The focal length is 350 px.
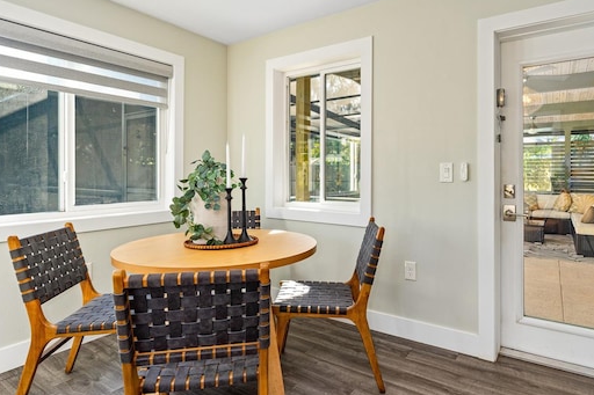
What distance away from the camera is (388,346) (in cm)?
233

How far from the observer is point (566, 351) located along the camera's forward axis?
1997 mm

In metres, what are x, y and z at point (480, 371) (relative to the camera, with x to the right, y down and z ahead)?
(1.07, 1.01, 1.99)

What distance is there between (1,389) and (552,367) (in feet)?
10.0

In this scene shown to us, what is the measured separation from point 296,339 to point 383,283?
2.41 feet

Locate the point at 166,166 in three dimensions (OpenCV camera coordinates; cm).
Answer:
(-110, -27, 310)

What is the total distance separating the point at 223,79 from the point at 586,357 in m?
3.46

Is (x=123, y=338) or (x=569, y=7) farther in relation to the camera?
(x=569, y=7)

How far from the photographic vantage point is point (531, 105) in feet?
6.84

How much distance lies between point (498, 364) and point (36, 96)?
334 centimetres

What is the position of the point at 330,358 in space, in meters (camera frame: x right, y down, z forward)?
(0.21, 1.00, 2.20)

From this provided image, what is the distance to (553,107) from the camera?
203 centimetres

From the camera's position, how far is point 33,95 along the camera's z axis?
2.40 meters

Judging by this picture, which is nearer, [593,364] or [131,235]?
[593,364]

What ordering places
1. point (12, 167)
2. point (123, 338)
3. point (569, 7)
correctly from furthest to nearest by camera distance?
point (12, 167) → point (569, 7) → point (123, 338)

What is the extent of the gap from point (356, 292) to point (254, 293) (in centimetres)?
111

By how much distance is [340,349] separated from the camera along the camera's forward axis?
91.1 inches

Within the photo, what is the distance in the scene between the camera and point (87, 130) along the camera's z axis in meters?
2.64

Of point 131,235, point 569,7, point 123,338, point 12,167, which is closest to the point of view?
point 123,338

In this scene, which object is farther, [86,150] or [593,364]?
[86,150]

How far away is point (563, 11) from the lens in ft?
5.95

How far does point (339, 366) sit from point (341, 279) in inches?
30.4

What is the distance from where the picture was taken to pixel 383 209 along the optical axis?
8.29ft
